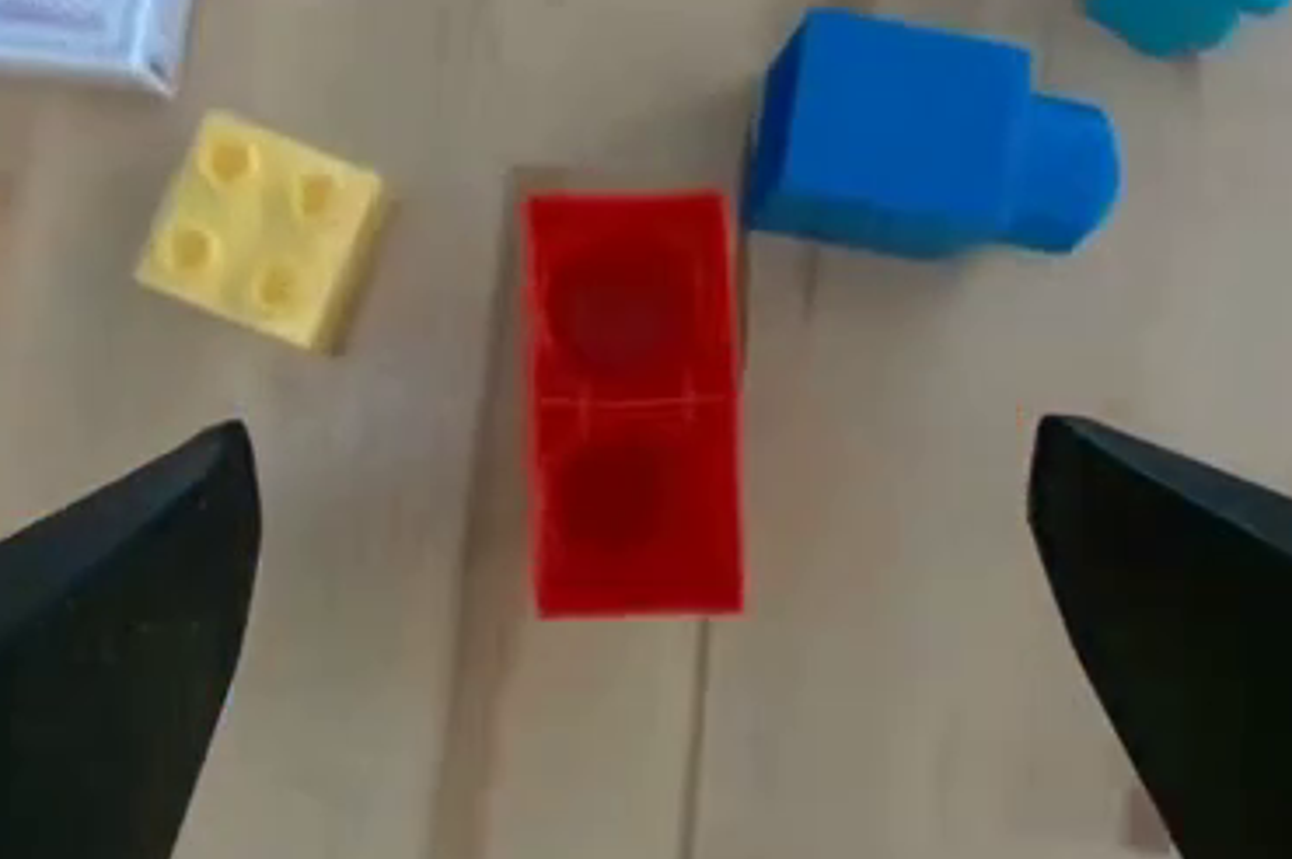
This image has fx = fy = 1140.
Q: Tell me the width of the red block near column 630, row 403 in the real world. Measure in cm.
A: 3.2 cm
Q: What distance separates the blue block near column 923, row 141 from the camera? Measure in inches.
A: Approximately 7.2 in.
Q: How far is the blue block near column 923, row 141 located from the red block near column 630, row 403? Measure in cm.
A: I'd say 6.4 cm.
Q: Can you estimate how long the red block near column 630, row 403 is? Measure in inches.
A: 2.5 in.
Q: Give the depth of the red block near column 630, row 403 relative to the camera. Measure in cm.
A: About 17.0 cm from the camera.
